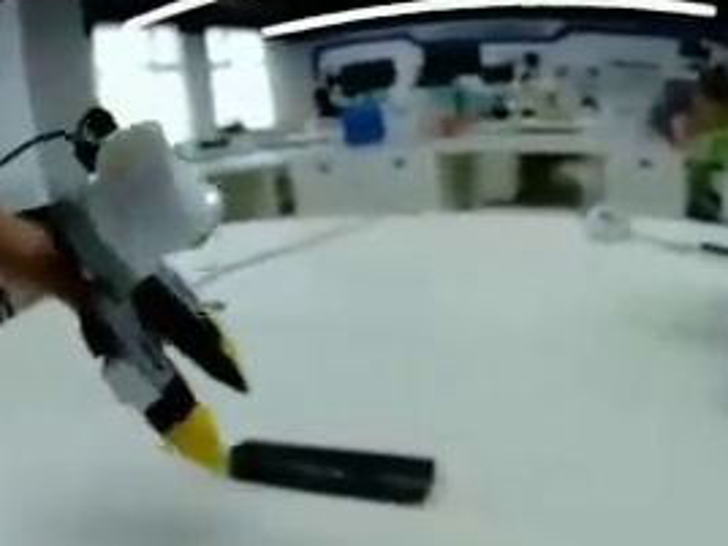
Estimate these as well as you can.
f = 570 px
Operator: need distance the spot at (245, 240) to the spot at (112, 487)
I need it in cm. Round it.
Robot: Somewhere around 78 centimetres.
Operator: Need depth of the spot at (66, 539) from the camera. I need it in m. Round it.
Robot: That's 0.32 metres.
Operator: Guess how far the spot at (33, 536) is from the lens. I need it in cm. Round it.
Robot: Looks like 33 centimetres.
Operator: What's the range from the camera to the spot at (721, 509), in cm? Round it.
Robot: Around 28 centimetres.
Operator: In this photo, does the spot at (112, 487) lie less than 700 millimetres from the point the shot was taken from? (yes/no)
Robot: Yes.
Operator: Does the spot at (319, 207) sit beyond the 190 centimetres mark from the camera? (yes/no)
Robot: Yes.
